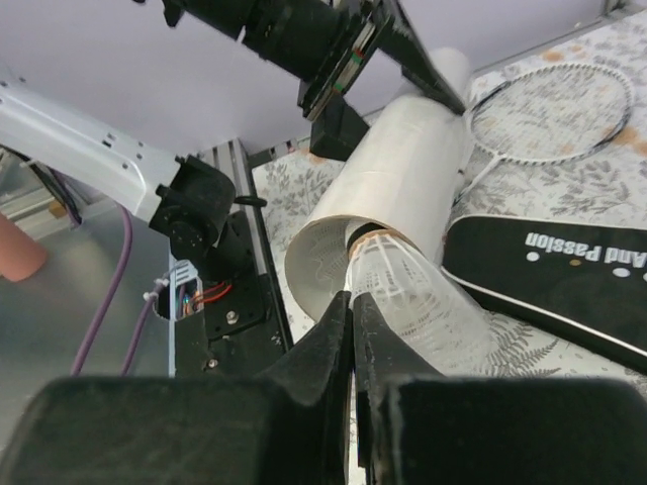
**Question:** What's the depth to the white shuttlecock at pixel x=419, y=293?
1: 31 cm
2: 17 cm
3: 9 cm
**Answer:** 2

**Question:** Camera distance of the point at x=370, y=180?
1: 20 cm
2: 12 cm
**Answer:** 1

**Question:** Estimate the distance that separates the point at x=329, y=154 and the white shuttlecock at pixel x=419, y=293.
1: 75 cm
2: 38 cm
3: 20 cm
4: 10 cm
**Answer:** 3

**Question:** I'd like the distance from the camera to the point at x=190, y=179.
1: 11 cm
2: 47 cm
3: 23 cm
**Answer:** 2

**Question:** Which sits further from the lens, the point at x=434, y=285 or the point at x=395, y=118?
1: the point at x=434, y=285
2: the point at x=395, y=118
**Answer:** 2

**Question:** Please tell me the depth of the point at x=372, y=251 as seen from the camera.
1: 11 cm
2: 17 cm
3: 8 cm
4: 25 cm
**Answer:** 2

